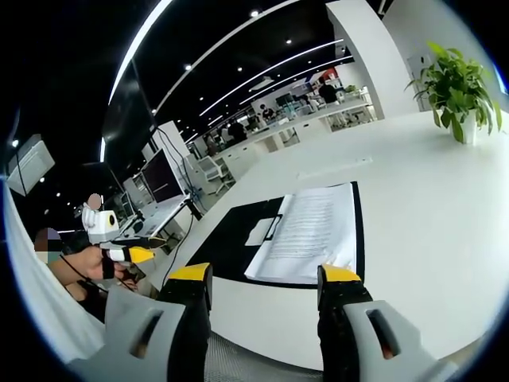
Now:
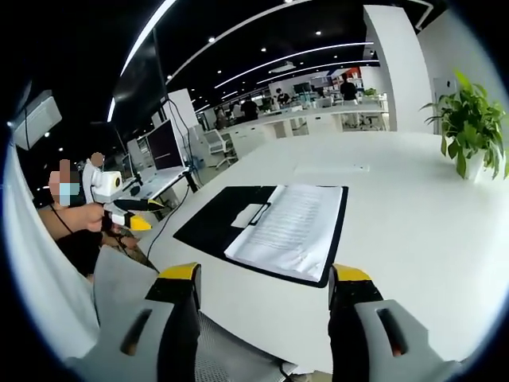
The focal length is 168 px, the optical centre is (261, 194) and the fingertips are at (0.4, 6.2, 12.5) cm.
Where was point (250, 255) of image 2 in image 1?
[274, 271]
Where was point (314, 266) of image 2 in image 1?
[347, 265]
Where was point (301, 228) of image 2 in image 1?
[320, 231]
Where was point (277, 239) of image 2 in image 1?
[299, 249]
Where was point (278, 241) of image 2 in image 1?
[301, 250]
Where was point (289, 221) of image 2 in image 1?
[306, 228]
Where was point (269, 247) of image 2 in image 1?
[292, 259]
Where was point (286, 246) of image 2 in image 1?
[311, 253]
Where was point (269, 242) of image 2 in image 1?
[291, 253]
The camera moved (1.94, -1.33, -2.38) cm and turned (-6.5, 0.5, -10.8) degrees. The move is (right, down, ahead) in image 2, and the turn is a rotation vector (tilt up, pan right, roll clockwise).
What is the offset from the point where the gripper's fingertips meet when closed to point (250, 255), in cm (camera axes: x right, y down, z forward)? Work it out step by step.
Same point in image 1: (274, 271)
Lens distortion: small
Without the rotation = (274, 271) rotated by (6.5, -0.5, 10.8) degrees = (260, 250)
Parallax in x = 260 − 250 = 10 px
Pixels from centre = 260 − 261 = -1 px
Depth = (focal length × move right − pixels from centre × move ahead) ÷ parallax = (168 × 1.94 − (-1) × (-2.38)) ÷ 10 = (325.92 − 2.38) ÷ 10 = 323.54 ÷ 10 = 32.4 cm
Right of the camera ≈ -2.1 cm
Down from the camera ≈ 12.2 cm
Offset = (right, down, depth) − fingertips = (-2.1, 12.2, 32.4) − (0.4, 6.2, 12.5) = (-2.5, 6.0, 19.9) cm
Between the fingers? no
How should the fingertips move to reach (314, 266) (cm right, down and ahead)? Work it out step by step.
Same point in image 1: (347, 265)
Lens distortion: too large to triangulate
Estimated depth ≈ 26.0 cm
Right of the camera ≈ 9.1 cm
Down from the camera ≈ 12.3 cm
Offset = (right, down, depth) − fingertips = (9.1, 12.3, 26.0) − (0.4, 6.2, 12.5) = (8.7, 6.1, 13.5) cm
Between the fingers? no
